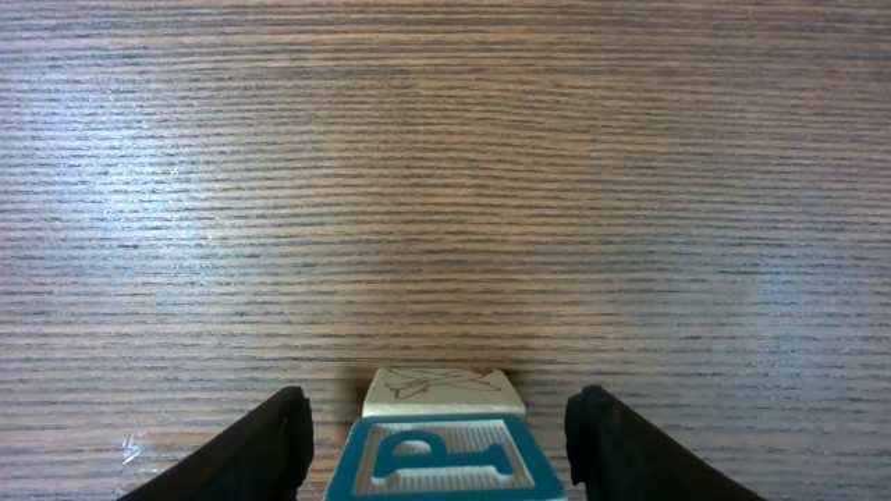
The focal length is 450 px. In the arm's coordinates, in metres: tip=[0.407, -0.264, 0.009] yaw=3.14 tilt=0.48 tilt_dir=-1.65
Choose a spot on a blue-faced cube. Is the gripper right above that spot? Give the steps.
Blue-faced cube: at (437, 458)
Where the gripper would land: (442, 411)
Offset right in the image: about -0.002 m
Offset up in the image: about 0.001 m
Image right, in the arm's axes = (cos(yaw), sin(yaw)) = (cos(3.14), sin(3.14)) = (-1.000, 0.002)
Image up, in the arm's axes = (-sin(yaw), cos(yaw)) = (-0.002, -1.000)
Move = offset right * image right + offset up * image up = -0.002 * (-1.000, 0.002) + 0.001 * (-0.002, -1.000) = (0.002, -0.001) m
New position = tip + move = (0.407, -0.264) + (0.002, -0.001) = (0.409, -0.265) m
Length of the move = sqrt(0.002^2 + (-0.001)^2) = 0.002 m
Lined up (within 0.02 m)? 0.002 < 0.02, so yes
